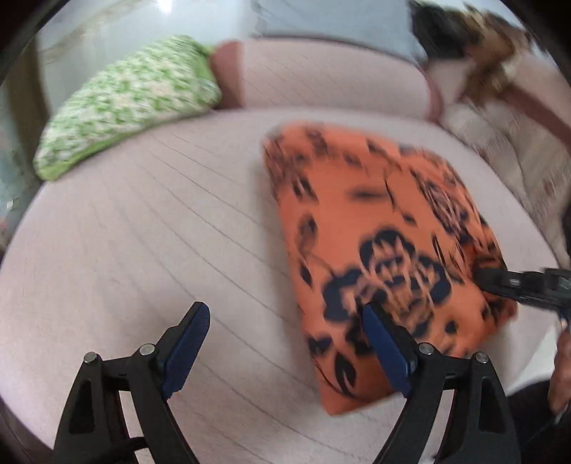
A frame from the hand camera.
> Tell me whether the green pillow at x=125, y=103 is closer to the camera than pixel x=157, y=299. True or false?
false
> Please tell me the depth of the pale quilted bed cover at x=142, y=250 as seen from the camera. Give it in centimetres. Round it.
19
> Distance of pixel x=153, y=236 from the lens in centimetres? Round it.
20
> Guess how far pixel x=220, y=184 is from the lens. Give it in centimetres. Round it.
26
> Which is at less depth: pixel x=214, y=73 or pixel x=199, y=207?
pixel x=199, y=207
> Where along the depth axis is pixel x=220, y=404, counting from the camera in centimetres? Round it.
11
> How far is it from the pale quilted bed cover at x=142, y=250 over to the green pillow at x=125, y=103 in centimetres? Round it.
39
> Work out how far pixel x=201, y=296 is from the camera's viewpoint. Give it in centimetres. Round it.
16
